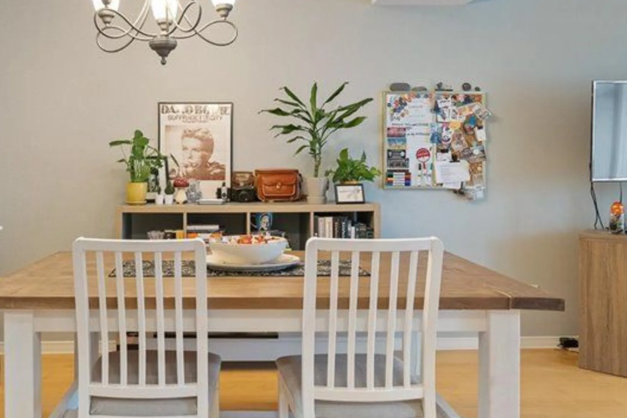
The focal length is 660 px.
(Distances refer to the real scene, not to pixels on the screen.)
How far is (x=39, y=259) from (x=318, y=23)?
2.28m

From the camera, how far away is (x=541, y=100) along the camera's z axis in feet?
14.7

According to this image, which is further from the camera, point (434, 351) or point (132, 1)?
point (132, 1)

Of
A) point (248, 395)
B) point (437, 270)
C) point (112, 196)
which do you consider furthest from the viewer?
point (112, 196)

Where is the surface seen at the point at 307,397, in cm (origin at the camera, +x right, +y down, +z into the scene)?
(-3, 54, 200)

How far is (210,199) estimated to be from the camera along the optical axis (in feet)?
13.7

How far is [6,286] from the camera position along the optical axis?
2.00 metres

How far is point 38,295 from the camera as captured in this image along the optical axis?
1.88 metres

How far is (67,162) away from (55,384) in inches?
53.6

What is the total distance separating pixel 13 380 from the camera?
1.97m

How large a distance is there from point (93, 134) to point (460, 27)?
8.10ft

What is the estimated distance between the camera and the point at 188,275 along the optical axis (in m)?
2.14

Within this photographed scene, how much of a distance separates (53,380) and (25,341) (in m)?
1.85

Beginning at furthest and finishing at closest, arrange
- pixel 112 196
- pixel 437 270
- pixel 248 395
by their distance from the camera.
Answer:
1. pixel 112 196
2. pixel 248 395
3. pixel 437 270

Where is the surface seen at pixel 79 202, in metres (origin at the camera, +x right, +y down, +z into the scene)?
(-1.51, -0.04, 4.10)

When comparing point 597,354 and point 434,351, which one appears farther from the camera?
point 597,354

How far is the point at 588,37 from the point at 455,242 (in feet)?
5.17

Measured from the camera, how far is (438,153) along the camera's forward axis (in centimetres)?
438

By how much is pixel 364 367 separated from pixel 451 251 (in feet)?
7.53

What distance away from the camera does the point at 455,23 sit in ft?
14.4

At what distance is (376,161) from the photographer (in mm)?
4354

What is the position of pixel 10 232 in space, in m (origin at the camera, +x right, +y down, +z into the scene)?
(-1.94, 0.16, 4.04)
